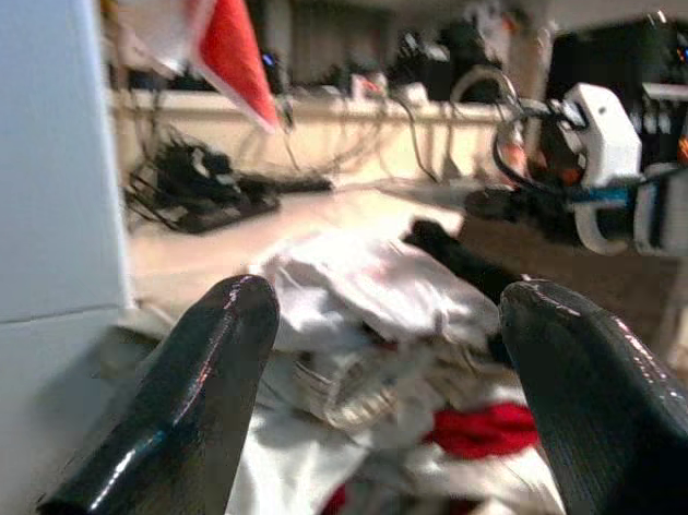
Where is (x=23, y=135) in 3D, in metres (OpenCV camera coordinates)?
(-0.196, -0.074, 0.273)

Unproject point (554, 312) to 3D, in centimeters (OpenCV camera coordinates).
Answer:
(3.8, 1.0, 8.0)

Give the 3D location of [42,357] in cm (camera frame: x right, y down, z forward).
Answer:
(-21.4, 7.1, 31.8)

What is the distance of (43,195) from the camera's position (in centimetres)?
28.8

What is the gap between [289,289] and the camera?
302 millimetres

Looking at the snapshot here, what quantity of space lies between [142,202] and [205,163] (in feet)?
0.493

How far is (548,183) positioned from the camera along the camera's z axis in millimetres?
319

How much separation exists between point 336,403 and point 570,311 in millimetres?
240

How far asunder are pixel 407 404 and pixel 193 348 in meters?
0.285

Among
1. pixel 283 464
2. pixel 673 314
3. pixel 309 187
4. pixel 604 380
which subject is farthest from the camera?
pixel 309 187

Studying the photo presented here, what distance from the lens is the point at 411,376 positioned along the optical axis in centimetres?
33.3

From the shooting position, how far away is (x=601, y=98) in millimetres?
305

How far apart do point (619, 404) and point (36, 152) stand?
0.328 m

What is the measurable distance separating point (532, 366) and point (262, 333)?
5.4cm

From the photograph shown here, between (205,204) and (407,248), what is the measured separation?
1.522 feet

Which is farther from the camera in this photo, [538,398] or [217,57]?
[217,57]

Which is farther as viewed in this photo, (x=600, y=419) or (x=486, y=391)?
(x=486, y=391)

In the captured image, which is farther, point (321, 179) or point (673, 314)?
point (321, 179)

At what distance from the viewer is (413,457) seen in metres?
0.329

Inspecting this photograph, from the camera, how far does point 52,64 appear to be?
270 millimetres

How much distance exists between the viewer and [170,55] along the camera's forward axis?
427 mm

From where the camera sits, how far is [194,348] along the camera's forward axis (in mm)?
68

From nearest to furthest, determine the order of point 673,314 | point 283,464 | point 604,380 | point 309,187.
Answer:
point 604,380 → point 283,464 → point 673,314 → point 309,187
